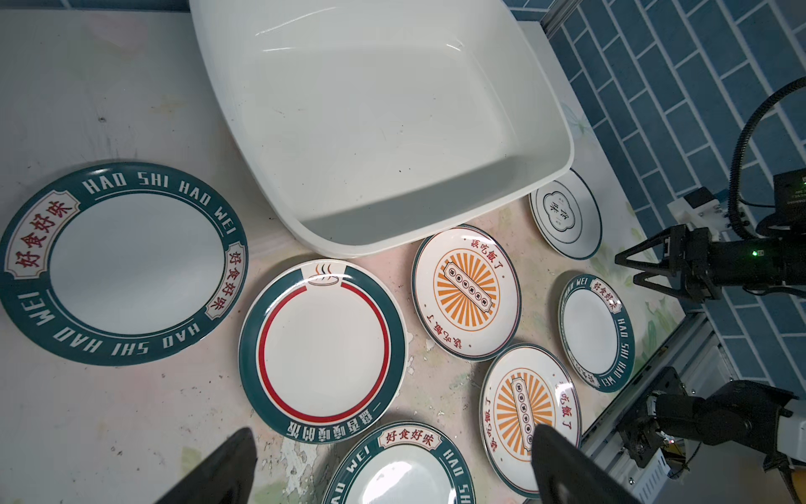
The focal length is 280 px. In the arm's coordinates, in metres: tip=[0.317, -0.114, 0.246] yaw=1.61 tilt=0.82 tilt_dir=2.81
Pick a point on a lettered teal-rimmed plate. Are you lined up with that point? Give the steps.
Lettered teal-rimmed plate: pixel (404, 464)
Spot straight below the gripper: (307, 388)
Offset right in the image: about 0.113 m
Offset up in the image: about -0.079 m
Image right, in the arm's axes = (cos(yaw), sin(yaw)) = (cos(1.61), sin(1.61)) = (-0.039, 0.999)
Image up, in the arm's axes = (-sin(yaw), cos(yaw)) = (-0.999, -0.039)
Move = offset right * image right + offset up * image up = 0.113 * (-0.039, 0.999) + (-0.079) * (-0.999, -0.039) = (0.075, 0.116) m
Target = tip + move = (0.317, -0.114) + (0.075, 0.116) = (0.392, 0.002) m
Length of the move = sqrt(0.075^2 + 0.116^2) = 0.138 m
Lined up (within 0.02 m)? 0.138 >= 0.02, so no
